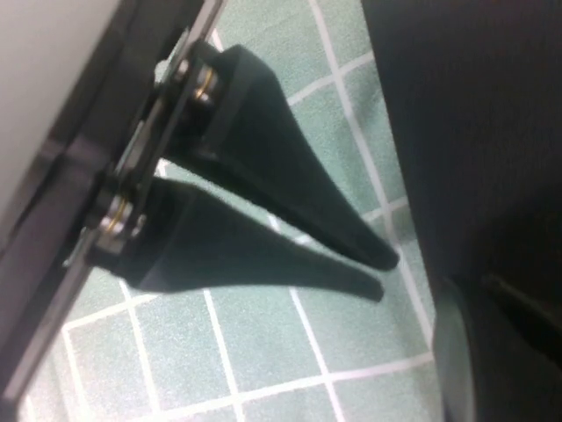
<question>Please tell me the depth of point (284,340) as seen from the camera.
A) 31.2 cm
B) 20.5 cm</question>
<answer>B)</answer>
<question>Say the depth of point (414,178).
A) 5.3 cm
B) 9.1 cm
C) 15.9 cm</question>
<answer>C)</answer>
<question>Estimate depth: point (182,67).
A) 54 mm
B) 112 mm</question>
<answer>B)</answer>
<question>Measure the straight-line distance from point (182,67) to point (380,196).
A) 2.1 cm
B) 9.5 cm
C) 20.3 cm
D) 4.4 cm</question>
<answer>B)</answer>
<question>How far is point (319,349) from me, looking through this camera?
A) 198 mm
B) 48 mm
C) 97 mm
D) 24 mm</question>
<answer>A)</answer>
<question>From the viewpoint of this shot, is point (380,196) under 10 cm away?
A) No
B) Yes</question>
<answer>A)</answer>
